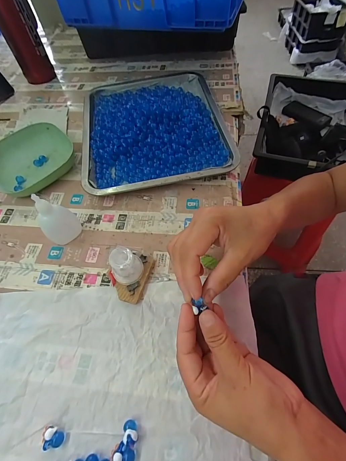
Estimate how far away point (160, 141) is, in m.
0.427
